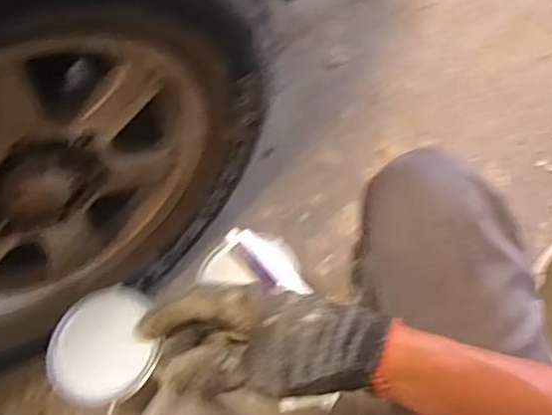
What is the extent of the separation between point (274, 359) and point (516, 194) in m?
0.776

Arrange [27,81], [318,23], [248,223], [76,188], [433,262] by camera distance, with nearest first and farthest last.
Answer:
[433,262] → [27,81] → [76,188] → [248,223] → [318,23]

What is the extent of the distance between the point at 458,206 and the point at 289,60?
28.58 inches

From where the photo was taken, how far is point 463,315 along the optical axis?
0.426m

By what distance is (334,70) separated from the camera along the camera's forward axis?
42.94 inches

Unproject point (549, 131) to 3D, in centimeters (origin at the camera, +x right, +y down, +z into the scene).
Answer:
(52.3, -14.5, 103.0)

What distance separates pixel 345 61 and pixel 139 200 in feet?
1.679

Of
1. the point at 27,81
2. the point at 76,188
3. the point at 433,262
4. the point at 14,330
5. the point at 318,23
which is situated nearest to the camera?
the point at 433,262

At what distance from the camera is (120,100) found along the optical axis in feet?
2.173

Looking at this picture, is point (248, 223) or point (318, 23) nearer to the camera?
point (248, 223)

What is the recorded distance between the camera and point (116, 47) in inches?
23.89

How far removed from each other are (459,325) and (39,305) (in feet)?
1.894

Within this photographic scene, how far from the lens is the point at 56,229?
73.7 cm

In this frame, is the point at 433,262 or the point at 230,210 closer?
the point at 433,262

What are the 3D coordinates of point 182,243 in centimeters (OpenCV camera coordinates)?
(-13.8, 5.3, 89.2)

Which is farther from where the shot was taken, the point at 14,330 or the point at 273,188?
the point at 273,188

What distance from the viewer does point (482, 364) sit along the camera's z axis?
34.1 centimetres

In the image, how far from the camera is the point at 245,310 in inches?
14.50

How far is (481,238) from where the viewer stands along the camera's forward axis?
43.7 cm

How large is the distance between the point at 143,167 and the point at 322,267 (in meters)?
0.341

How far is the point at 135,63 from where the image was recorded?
635 mm

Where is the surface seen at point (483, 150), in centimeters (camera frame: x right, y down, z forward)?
(38.9, -10.6, 102.3)
